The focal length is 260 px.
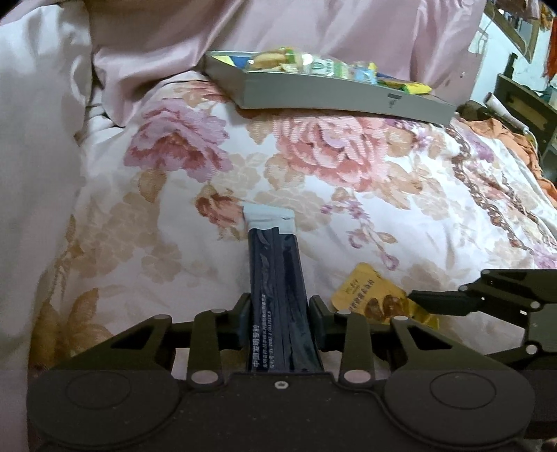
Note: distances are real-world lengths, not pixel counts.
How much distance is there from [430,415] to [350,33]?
1.978 ft

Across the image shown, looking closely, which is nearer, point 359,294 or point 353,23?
point 359,294

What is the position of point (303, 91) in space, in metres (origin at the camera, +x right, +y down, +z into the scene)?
(0.021, -0.136, 0.211)

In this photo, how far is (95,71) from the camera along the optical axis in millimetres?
195

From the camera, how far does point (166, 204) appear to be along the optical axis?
19.2 centimetres

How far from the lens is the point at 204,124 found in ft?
0.729

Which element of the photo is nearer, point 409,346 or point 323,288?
point 409,346

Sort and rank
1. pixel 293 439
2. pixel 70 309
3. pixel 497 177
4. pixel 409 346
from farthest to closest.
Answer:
pixel 497 177 → pixel 70 309 → pixel 409 346 → pixel 293 439

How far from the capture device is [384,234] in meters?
0.232

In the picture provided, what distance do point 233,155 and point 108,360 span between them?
0.214m

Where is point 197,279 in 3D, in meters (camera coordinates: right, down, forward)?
(-0.056, 0.027, 0.168)

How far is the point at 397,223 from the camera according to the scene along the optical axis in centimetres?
24.4

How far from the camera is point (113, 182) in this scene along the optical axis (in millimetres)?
206

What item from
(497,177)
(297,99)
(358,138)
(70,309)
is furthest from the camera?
(497,177)

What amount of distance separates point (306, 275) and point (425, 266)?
0.118 meters

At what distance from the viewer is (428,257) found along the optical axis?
221mm

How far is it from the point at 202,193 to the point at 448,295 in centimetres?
20.9

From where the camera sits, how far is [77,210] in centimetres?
14.8

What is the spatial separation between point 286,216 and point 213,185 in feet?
0.239

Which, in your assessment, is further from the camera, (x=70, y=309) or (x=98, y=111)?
(x=98, y=111)

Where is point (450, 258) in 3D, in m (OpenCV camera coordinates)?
(0.175, 0.018, 0.227)

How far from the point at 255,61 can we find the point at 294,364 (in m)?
0.259

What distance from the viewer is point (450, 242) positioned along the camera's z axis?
241mm
